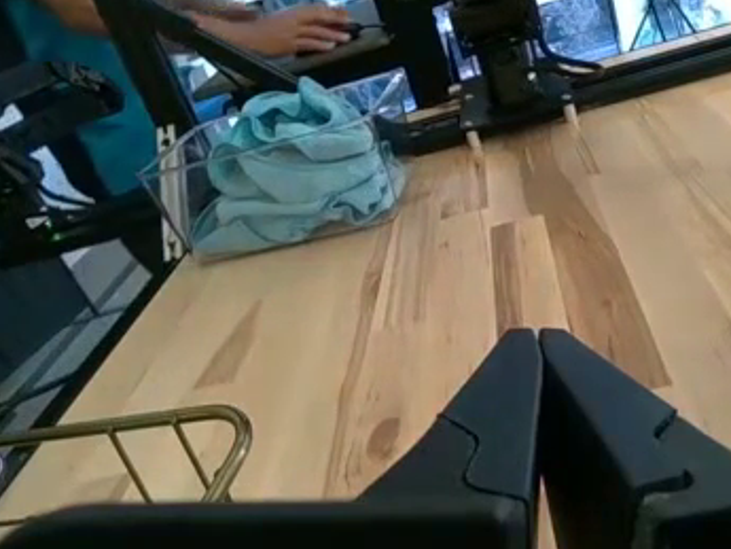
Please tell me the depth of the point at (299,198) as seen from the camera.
62.4 cm
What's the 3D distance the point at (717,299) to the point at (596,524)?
34.7 cm
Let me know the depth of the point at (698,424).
30.1 cm
